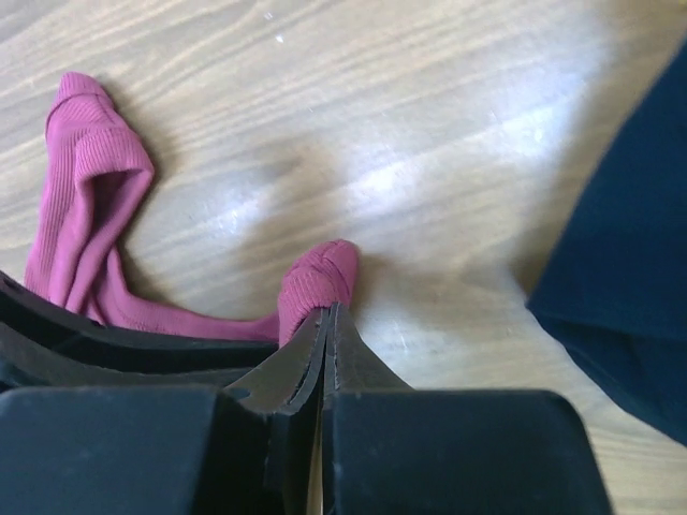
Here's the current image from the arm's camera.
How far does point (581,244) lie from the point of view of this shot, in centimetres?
12.4cm.
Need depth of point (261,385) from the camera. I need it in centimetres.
7.9cm.
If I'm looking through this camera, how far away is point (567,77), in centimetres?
15.3cm.
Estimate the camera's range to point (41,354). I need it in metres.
0.110m.
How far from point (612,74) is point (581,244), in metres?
0.071m.
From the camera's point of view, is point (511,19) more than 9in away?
No.
